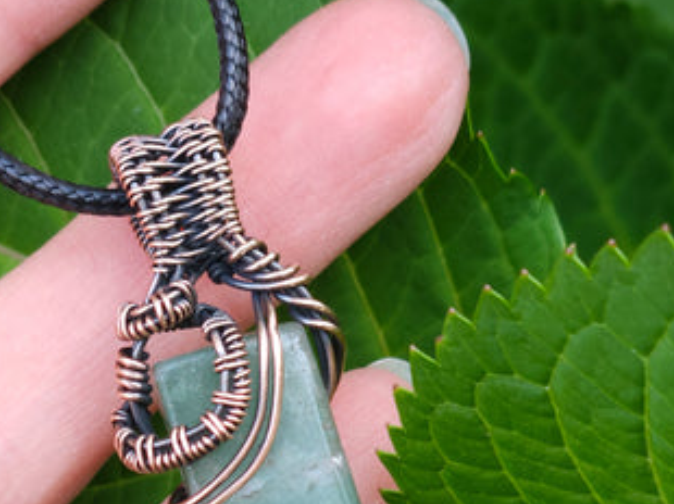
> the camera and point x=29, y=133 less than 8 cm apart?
No
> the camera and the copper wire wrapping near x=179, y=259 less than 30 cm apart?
Yes
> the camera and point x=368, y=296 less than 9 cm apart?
No
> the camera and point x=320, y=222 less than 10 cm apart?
No
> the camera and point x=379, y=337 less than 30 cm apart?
Yes
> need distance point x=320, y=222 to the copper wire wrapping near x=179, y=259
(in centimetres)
Approx. 1.5 cm
